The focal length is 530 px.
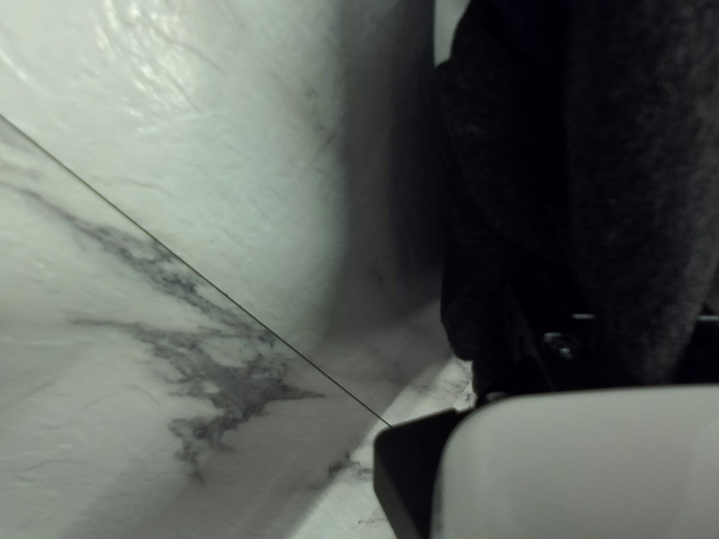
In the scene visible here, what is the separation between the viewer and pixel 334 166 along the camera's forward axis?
16.0cm

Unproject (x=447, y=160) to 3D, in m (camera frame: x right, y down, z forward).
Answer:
(0.033, -0.041, 0.198)

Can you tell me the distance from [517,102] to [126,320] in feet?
0.362

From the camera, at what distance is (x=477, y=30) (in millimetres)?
123

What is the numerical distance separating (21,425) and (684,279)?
0.154 m

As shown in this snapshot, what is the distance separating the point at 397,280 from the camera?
20.8 centimetres

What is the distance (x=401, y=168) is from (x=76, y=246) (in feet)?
0.342

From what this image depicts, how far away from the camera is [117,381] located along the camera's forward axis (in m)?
0.141

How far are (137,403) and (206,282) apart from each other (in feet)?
0.129

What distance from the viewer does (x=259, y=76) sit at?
5.17 inches

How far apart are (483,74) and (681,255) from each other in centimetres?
5.9

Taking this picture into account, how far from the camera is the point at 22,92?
0.100 meters

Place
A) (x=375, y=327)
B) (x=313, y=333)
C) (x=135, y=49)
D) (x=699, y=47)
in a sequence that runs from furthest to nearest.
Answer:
1. (x=375, y=327)
2. (x=313, y=333)
3. (x=135, y=49)
4. (x=699, y=47)

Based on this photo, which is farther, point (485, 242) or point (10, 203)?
point (485, 242)

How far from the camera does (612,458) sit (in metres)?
0.069

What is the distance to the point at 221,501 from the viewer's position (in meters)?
0.192

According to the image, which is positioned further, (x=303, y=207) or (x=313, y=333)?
(x=313, y=333)

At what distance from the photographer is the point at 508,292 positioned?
14.6cm

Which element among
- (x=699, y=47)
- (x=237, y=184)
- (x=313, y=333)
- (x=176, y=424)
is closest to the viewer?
(x=699, y=47)

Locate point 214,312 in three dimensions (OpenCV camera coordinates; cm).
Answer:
(-4.2, 1.2, 15.3)

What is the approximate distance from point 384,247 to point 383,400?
0.083 metres

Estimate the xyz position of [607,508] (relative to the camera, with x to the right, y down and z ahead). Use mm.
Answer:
(30, 29, 63)

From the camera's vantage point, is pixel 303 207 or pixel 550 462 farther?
pixel 303 207
